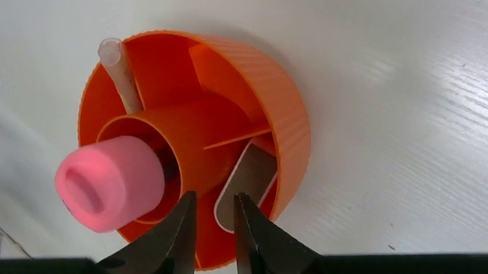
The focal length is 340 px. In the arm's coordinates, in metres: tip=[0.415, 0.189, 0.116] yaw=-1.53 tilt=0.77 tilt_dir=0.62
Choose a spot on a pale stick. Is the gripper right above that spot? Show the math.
Pale stick: pixel (118, 69)
Where the gripper would land: (274, 157)
Offset right in the image: about -0.070 m
Offset up in the image: about 0.057 m
Image right, in the arm's axes = (cos(yaw), sin(yaw)) = (cos(-1.53), sin(-1.53)) = (0.041, -0.999)
Image up, in the arm's axes = (-sin(yaw), cos(yaw)) = (0.999, 0.041)
Move = offset right * image right + offset up * image up = -0.070 * (0.041, -0.999) + 0.057 * (0.999, 0.041) = (0.054, 0.072) m
Target = tip + move = (0.415, 0.189) + (0.054, 0.072) = (0.469, 0.261) m
Length of the move = sqrt(0.054^2 + 0.072^2) = 0.090 m
Lined up (within 0.02 m)? 0.090 >= 0.02, so no
